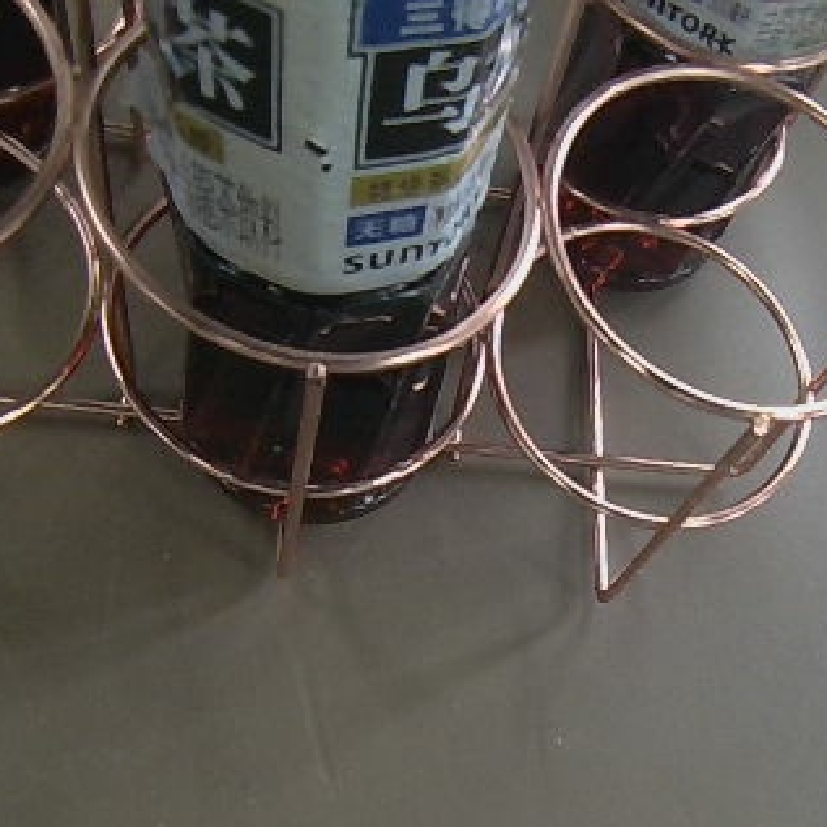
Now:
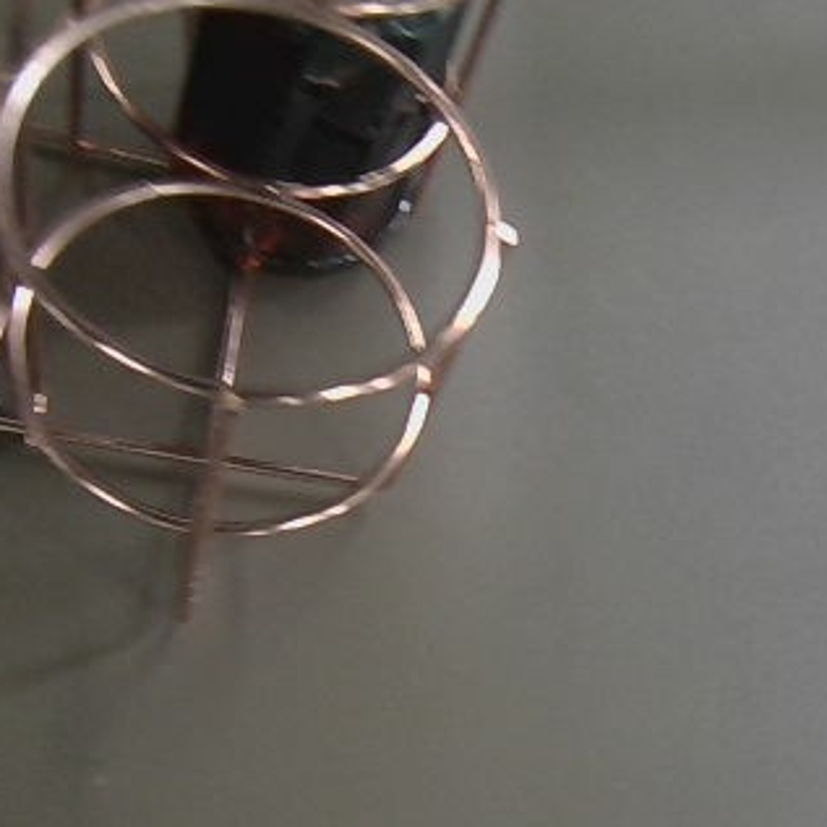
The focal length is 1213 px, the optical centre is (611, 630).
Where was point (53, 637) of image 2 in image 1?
[501, 623]
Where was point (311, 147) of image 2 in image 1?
[687, 182]
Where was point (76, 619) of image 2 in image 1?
[516, 607]
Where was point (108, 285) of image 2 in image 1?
hidden
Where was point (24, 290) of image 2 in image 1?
[506, 334]
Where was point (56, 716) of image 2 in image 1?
[513, 689]
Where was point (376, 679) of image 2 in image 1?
[754, 640]
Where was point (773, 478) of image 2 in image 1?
out of view
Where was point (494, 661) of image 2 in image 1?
out of view
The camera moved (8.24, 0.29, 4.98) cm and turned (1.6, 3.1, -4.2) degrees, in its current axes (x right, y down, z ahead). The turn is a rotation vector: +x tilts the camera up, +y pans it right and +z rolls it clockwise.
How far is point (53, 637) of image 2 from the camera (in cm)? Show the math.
Same point in image 1: (501, 623)
Lens distortion: small
Corrected for the turn = (501, 623) rotated by (-1.6, -3.1, 4.2) degrees = (434, 646)
Parallax in x = 434 − 53 = 381 px
Pixels from centre = 434 − 611 = -177 px
Depth = (focal length × move right − pixels from centre × move ahead) ÷ parallax = (1213 × 8.24 − (-177) × 4.98) ÷ 381 = (9995.12 − (-881.46)) ÷ 381 = 10876.58 ÷ 381 = 28.5 cm
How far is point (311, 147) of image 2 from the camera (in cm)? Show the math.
Same point in image 1: (687, 182)
Lens distortion: small
Corrected for the turn = (687, 182) rotated by (-1.6, -3.1, 4.2) degrees = (652, 225)
Parallax in x = 652 − 311 = 341 px
Pixels from centre = 652 − 611 = 41 px
Depth = (focal length × move right − pixels from centre × move ahead) ÷ parallax = (1213 × 8.24 − 41 × 4.98) ÷ 341 = (9995.12 − 204.18) ÷ 341 = 9790.94 ÷ 341 = 28.7 cm
